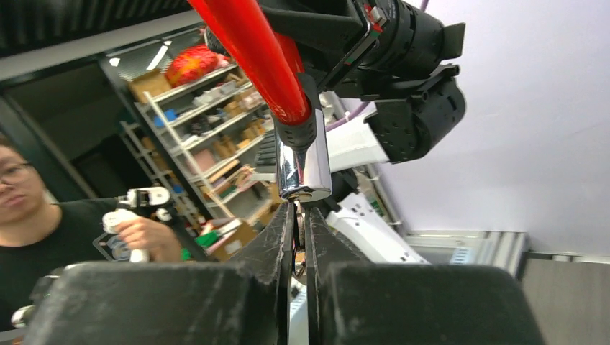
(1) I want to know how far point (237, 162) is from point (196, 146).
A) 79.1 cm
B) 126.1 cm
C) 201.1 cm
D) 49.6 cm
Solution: D
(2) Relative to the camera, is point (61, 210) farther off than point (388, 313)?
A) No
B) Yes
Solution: B
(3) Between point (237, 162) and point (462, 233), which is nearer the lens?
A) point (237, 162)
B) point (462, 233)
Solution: B
